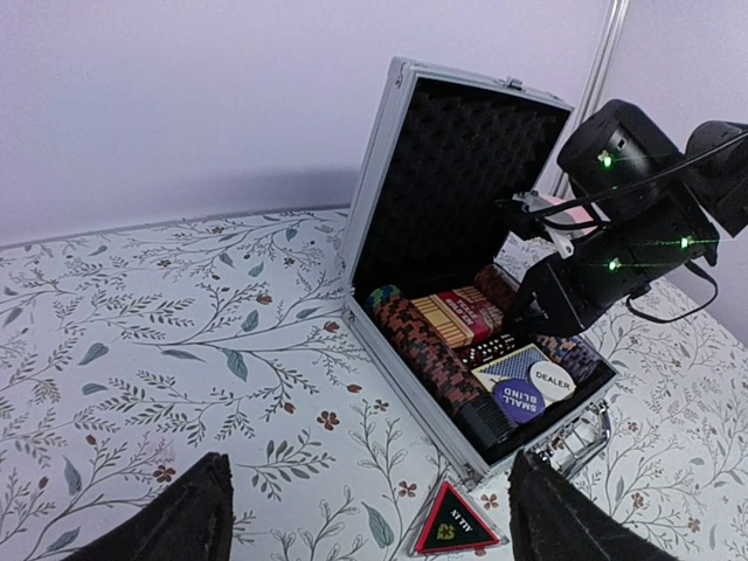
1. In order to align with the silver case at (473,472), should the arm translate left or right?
right
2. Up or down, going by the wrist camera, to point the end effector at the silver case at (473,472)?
down
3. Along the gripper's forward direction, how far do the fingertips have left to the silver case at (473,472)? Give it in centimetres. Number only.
10.3
